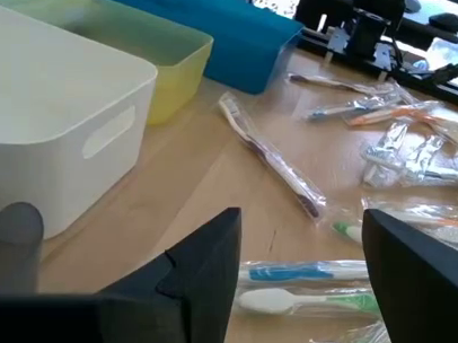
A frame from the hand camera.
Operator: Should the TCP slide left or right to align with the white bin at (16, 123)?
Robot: For the white bin, it's left.
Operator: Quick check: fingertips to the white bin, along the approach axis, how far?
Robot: About 19.9 cm along the axis.
